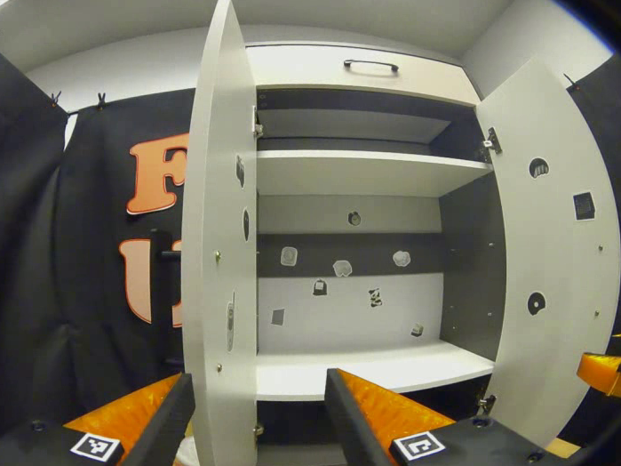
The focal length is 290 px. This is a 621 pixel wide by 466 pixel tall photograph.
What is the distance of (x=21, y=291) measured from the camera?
52.9 centimetres

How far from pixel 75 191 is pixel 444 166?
46.60 inches

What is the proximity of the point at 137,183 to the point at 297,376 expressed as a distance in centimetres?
86.9

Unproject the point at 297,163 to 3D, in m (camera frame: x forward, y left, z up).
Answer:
(0.573, 0.024, 0.164)

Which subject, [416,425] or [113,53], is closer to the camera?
[416,425]

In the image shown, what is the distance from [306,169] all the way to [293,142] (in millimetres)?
285

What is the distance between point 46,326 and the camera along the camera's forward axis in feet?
1.862

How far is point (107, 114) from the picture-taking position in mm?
884

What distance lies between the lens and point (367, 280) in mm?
780

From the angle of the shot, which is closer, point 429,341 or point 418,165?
point 418,165

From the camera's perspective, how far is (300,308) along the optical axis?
0.755m

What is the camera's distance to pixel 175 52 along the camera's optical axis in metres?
1.037

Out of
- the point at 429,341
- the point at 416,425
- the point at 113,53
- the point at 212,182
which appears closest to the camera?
the point at 416,425

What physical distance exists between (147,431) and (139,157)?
1.062 m

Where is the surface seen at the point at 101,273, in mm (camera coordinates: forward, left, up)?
(818, 750, -162)

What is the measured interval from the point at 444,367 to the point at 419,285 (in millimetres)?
324

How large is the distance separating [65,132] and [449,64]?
1.511 m

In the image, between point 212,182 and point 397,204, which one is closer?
point 212,182

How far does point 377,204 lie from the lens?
817mm

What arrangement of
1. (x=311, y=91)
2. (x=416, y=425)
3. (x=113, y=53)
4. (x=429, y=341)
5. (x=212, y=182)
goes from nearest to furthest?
(x=416, y=425), (x=212, y=182), (x=311, y=91), (x=429, y=341), (x=113, y=53)

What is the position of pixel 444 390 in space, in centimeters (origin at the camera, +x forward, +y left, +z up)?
(62.2, -40.5, -48.4)

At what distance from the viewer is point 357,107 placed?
0.661m

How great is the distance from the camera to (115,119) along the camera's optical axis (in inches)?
34.94
